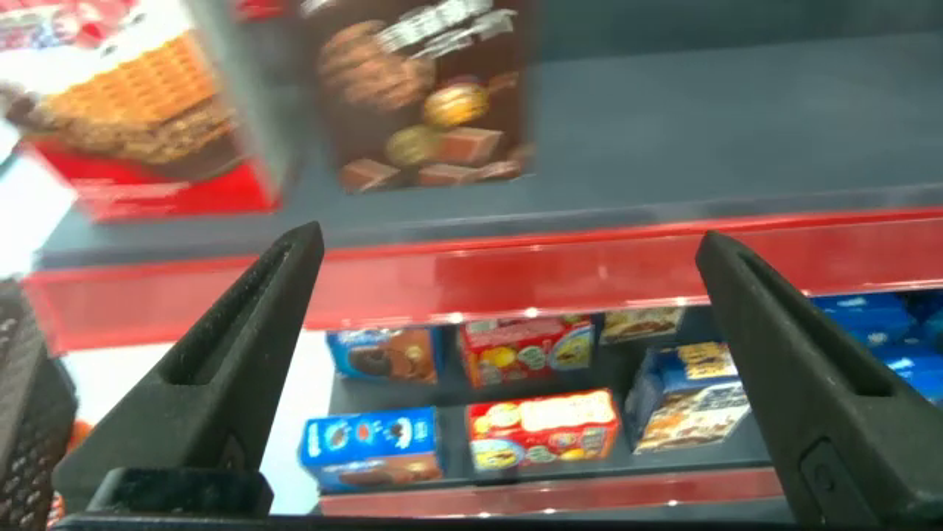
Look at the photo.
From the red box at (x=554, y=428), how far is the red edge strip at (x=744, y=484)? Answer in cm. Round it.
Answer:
22 cm
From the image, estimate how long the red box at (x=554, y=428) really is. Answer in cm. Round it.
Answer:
14 cm
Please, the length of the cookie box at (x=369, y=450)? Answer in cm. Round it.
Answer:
12 cm
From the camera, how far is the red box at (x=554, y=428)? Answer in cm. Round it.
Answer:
44 cm
